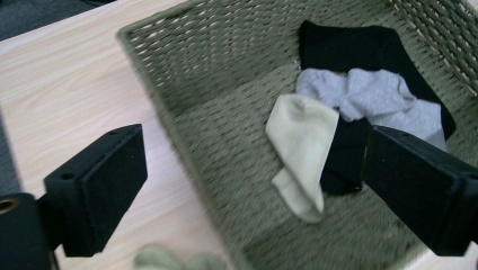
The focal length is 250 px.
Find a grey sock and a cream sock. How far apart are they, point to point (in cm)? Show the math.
Grey sock: at (378, 101), depth ~ 29.2 cm
Cream sock: at (301, 135), depth ~ 28.2 cm
Offset in the image plane ~ 10.4 cm
Depth offset = 29.2 - 28.2 = 1.0 cm
Distance = sqrt(offset in the image plane**2 + depth offset**2) = sqrt(10.4**2 + 1.0**2) = 10.4 cm
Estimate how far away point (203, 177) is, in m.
0.284
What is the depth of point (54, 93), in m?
0.314
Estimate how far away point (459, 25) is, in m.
0.312
